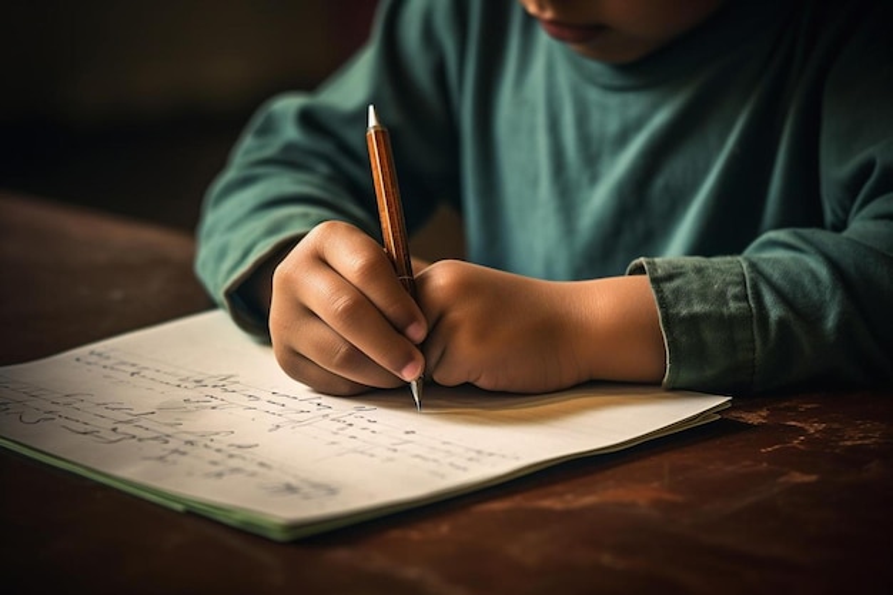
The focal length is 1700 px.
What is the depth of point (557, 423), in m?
0.696
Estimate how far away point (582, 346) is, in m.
0.731
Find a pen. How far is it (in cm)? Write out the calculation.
Position in the image: (391, 217)
Edge pixels: (371, 106), (420, 408)
Size in the image = sqrt((420 - 371)^2 + (408 - 106)^2) = 306 px
Real size: about 13.2 cm
Distance from the camera = focal length * real size / size in the image = 1700 * 13.2 / 306 = 73.3 cm
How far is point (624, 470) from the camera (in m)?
0.656
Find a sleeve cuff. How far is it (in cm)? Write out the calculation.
Position in the image: (703, 321)
Edge pixels: (681, 257), (728, 391)
Size in the image = sqrt((728 - 681)^2 + (391 - 257)^2) = 142 px
Real size: about 6.1 cm
Distance from the camera = focal length * real size / size in the image = 1700 * 6.1 / 142 = 73.0 cm
